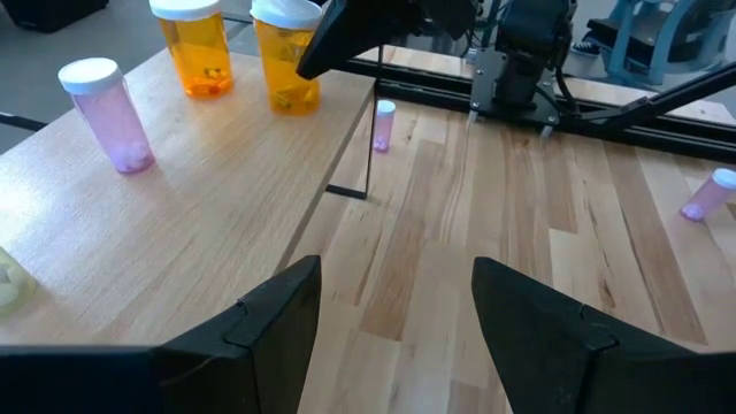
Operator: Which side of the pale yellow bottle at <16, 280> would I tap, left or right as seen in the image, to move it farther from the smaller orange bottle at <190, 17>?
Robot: Right
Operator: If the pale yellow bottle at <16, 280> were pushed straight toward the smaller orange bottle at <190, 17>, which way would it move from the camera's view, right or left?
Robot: Right
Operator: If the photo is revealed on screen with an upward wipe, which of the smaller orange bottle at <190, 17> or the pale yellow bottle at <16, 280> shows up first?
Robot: The pale yellow bottle
